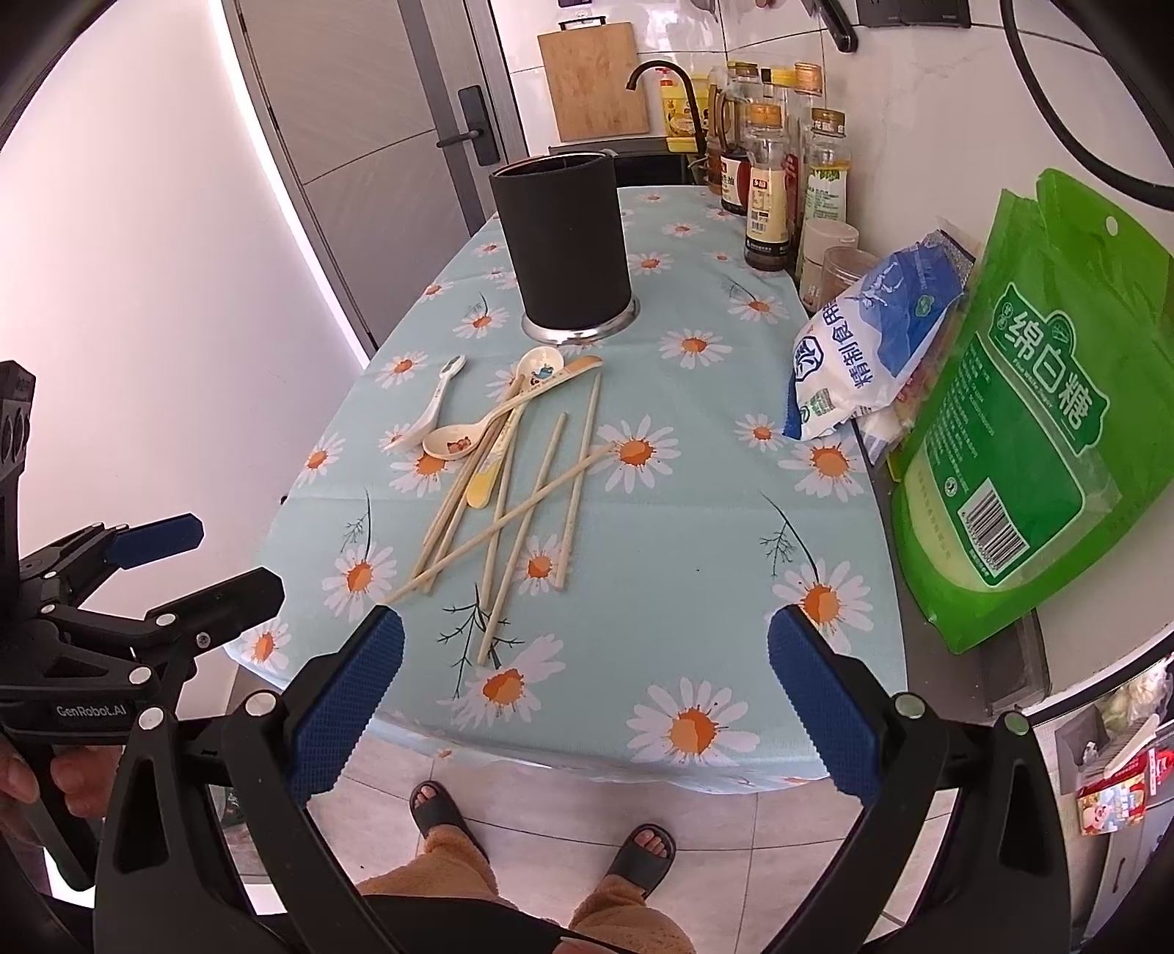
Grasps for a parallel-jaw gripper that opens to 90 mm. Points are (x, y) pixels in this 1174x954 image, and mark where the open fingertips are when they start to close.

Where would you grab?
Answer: [[498, 399], [550, 422]]

